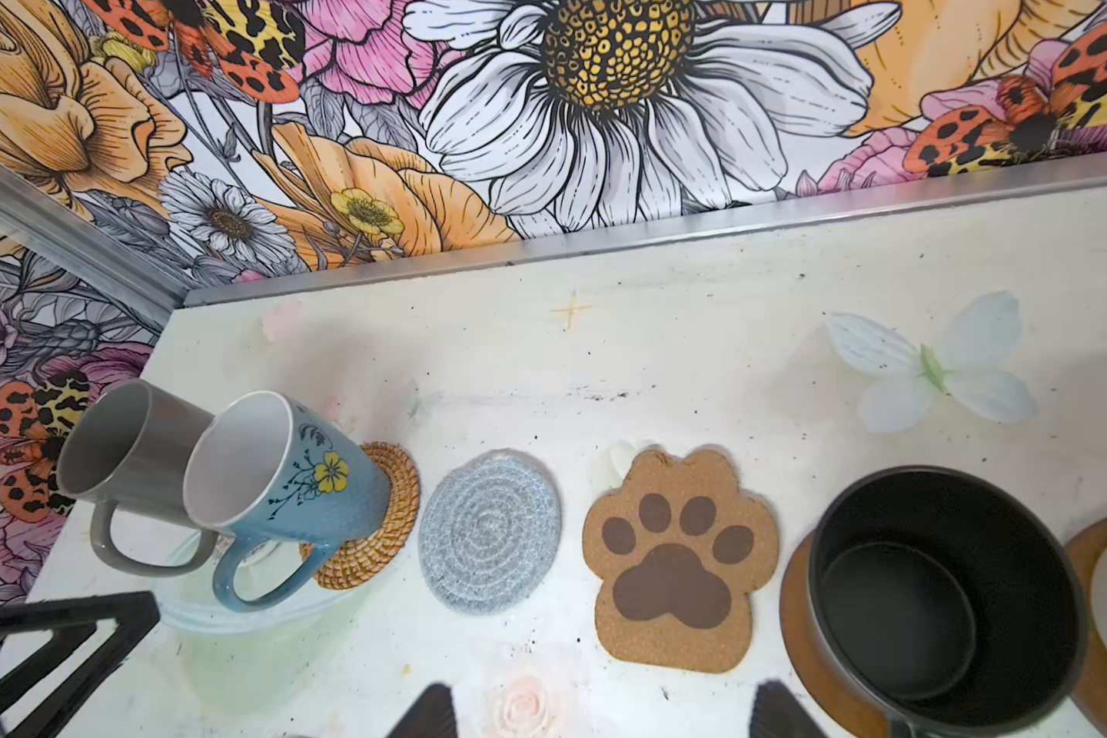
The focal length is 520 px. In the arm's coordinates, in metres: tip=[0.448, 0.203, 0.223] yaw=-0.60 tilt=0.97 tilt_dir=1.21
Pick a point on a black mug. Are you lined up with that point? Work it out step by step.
Black mug: pixel (940, 599)
Spot straight below the gripper: (729, 699)
Gap right in the picture ≈ 0.107 m
Gap up in the picture ≈ 0.039 m
Picture right, in the arm's axes = (cos(yaw), sin(yaw)) = (cos(-0.60), sin(-0.60)) = (0.825, -0.565)
Picture up, in the arm's axes = (-sin(yaw), cos(yaw)) = (0.565, 0.825)
Move = gap right × picture right + gap up × picture up = 0.107 × (0.825, -0.565) + 0.039 × (0.565, 0.825) = (0.110, -0.028) m
Goal = tip + move = (0.448, 0.203) + (0.110, -0.028) = (0.558, 0.175) m
Length of the move = √(0.110² + (-0.028)²) = 0.114 m
Lined up (within 0.02 m)? 0.114 ≥ 0.02, so no
